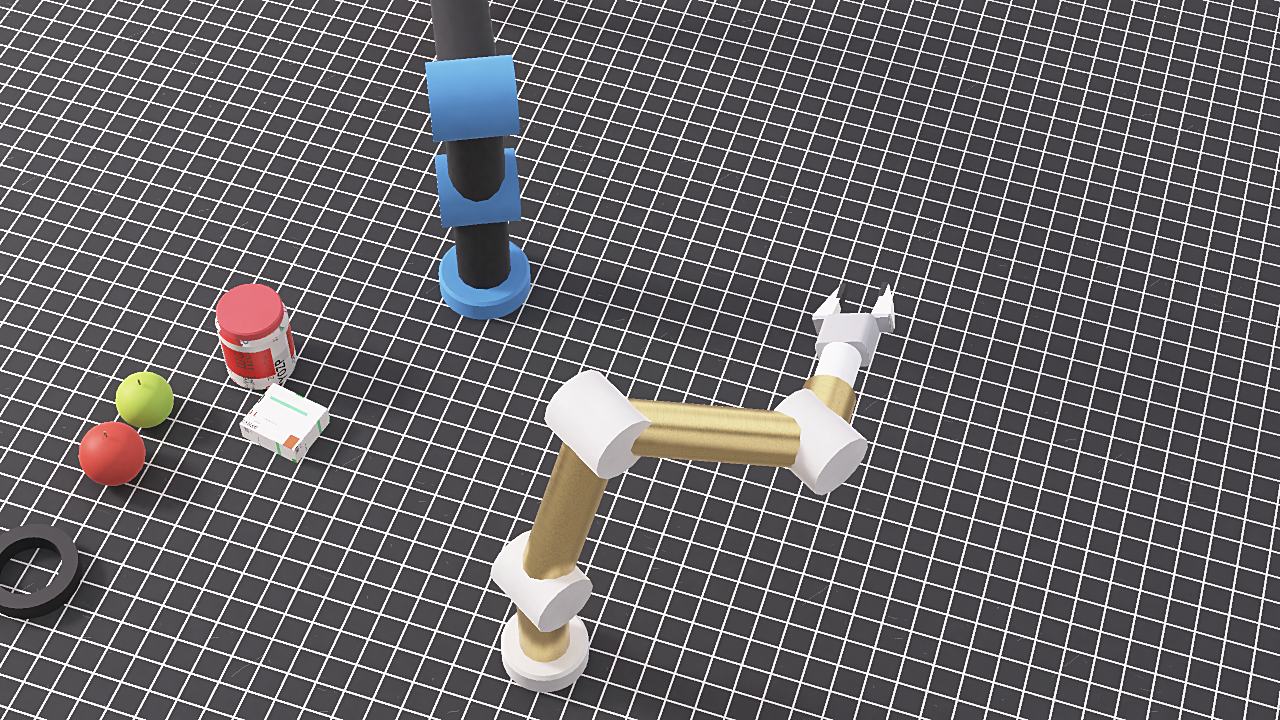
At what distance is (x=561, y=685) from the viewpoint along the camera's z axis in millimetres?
2177

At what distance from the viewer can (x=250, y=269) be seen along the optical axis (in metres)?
2.548

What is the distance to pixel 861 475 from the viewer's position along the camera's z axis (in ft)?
7.764

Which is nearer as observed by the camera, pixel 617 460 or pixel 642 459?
pixel 617 460

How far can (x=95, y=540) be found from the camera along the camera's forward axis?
2.297m

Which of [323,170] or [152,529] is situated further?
[323,170]

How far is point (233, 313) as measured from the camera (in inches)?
92.93

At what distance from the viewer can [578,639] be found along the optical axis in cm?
218.7

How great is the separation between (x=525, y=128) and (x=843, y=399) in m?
0.864

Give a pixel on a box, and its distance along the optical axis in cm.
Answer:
(285, 422), 236.8 cm

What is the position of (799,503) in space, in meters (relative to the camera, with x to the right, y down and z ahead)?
(0.190, 0.171, 2.341)

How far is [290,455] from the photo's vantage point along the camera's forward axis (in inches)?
92.85

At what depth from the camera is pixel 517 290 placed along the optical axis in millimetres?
2489

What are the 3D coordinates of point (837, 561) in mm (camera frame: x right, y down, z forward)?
(231, 235, 2293)

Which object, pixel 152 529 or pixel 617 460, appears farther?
pixel 152 529

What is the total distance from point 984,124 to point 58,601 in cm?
137.7

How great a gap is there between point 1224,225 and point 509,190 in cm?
97.2

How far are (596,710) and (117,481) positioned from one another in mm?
632
